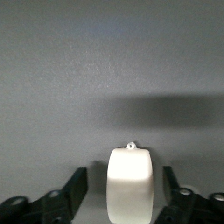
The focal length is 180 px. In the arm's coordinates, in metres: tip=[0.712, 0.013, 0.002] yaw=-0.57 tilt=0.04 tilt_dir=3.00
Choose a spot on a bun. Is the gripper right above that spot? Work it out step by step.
Bun: pixel (130, 182)
Where the gripper would land: (125, 182)
Offset right in the image ~ 0.007 m
Offset up in the image ~ 0.015 m
Image right, in the arm's axes = (cos(yaw), sin(yaw)) = (cos(-0.57), sin(-0.57)) = (0.842, -0.540)
Image up, in the arm's axes = (-sin(yaw), cos(yaw)) = (0.540, 0.842)
Move = offset right * image right + offset up * image up = 0.007 * (0.842, -0.540) + 0.015 * (0.540, 0.842) = (0.014, 0.009) m
Target = tip + move = (0.712, 0.013) + (0.014, 0.009) = (0.726, 0.022) m
Distance to move = sqrt(0.014**2 + 0.009**2) = 0.017 m
Lined up (within 0.02 m)? 0.017 < 0.02, so yes
